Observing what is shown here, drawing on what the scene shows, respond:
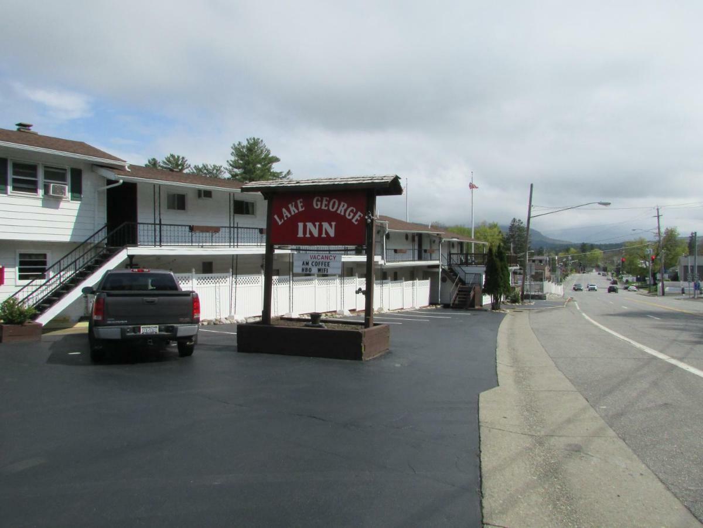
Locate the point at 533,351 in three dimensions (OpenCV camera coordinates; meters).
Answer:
(4.63, 2.23, 13.32)

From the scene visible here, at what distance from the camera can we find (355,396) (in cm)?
745

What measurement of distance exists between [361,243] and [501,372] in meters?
3.74

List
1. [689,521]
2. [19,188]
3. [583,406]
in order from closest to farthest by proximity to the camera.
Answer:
1. [689,521]
2. [583,406]
3. [19,188]

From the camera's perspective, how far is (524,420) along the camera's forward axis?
21.9 feet

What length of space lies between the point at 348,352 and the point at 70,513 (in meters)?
6.80

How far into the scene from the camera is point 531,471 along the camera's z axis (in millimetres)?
4938

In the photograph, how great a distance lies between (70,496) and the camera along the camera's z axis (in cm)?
412

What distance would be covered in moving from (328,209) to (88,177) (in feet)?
36.9

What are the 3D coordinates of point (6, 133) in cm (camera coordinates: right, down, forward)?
(-1109, -419, 1684)

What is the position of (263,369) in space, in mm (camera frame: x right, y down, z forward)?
(-1567, 1869, 9305)

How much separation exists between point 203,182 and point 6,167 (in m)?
7.26

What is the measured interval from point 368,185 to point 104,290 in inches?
226

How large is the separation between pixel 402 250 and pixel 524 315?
9.98m

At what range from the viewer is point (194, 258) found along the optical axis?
22469 mm

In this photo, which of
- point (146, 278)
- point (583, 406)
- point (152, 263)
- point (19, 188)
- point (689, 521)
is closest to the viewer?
point (689, 521)

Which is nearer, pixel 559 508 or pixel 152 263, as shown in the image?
pixel 559 508

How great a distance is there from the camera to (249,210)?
24688 mm

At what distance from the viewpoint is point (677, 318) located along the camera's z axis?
2697cm

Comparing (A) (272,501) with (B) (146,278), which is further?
(B) (146,278)

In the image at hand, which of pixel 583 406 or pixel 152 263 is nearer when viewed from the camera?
pixel 583 406

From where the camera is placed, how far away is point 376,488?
4344 millimetres

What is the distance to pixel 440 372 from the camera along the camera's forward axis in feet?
31.4
